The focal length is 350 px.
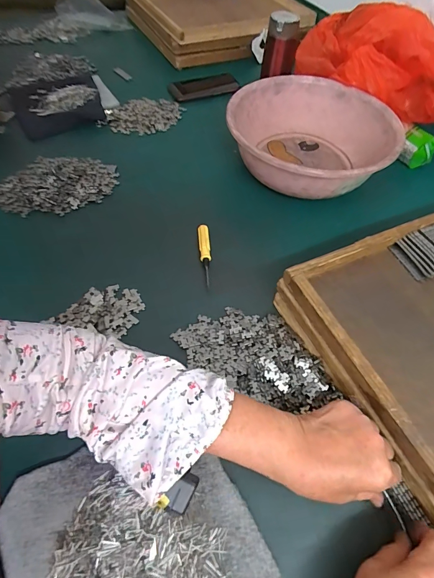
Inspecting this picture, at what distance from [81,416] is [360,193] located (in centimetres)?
57.0

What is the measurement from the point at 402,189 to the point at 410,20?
31.4 centimetres

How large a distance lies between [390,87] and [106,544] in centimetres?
85.8

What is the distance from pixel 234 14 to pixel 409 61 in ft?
1.526

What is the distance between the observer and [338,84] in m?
0.688

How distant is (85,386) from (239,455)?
14.4 centimetres

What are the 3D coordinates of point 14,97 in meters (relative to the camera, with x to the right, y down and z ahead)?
(-0.435, -0.411, 0.747)

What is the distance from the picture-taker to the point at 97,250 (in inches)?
22.26

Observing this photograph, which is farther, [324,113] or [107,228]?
[324,113]

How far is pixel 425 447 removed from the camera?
31.4 centimetres

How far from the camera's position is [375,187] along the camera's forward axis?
2.129 ft

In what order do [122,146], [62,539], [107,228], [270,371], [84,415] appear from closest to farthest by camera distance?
[84,415], [62,539], [270,371], [107,228], [122,146]

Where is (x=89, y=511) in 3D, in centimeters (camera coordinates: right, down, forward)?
(-11.9, 20.8, 32.7)

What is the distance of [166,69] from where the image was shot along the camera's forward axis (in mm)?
889

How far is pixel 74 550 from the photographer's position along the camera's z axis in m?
0.309

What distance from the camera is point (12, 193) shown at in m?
0.578

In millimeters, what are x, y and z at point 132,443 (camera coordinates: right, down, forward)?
(-68, 124, 281)

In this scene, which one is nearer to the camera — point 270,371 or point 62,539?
point 62,539

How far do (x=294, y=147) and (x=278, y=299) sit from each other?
407mm

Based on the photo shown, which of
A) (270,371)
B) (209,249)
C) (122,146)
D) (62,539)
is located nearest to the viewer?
(62,539)

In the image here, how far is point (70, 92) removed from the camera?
0.759m

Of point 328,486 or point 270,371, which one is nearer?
point 328,486

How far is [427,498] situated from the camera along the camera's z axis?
12.53 inches
